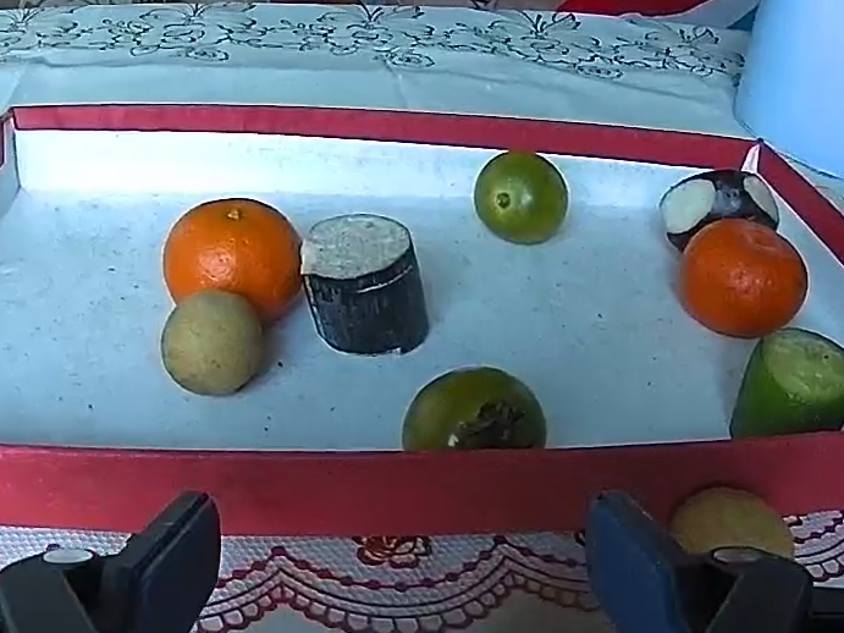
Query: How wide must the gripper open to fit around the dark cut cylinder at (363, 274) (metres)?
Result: 0.033
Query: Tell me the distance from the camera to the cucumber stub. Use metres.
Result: 0.230
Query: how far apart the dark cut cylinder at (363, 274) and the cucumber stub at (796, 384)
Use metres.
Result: 0.123
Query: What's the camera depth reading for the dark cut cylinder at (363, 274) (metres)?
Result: 0.255
